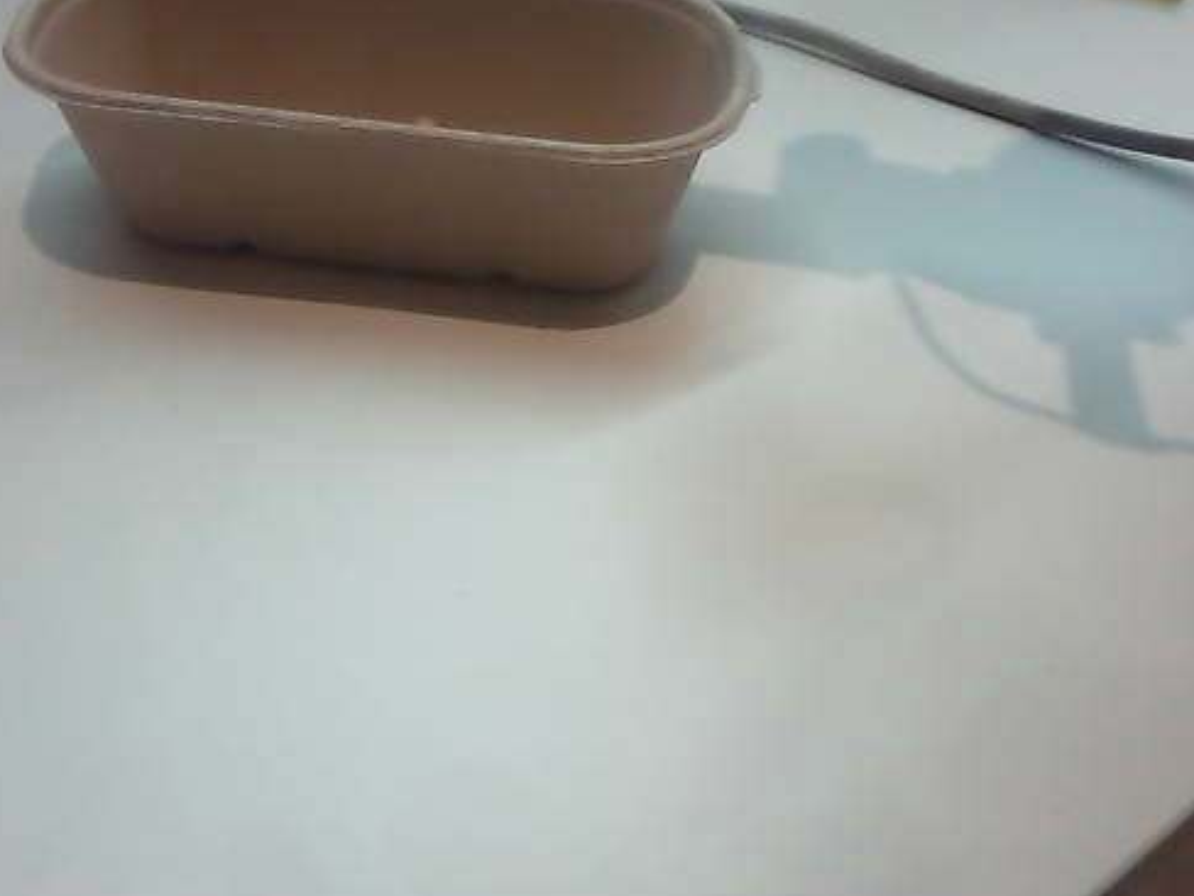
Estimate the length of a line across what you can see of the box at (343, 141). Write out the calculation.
Real span ≈ 15.8 cm
Edge pixels: (77, 141), (723, 141)
Apparent span = 723 - 77 = 646 px
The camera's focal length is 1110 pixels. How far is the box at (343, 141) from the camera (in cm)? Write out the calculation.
Distance = focal length * real span / apparent span = 1110 * 15.8 / 646 = 27.1 cm
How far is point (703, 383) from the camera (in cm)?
28.3
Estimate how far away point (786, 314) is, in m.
0.305
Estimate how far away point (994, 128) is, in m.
0.389
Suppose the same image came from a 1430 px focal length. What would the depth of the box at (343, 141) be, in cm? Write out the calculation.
Distance = focal length * real span / apparent span = 1430 * 15.8 / 646 = 35.0 cm
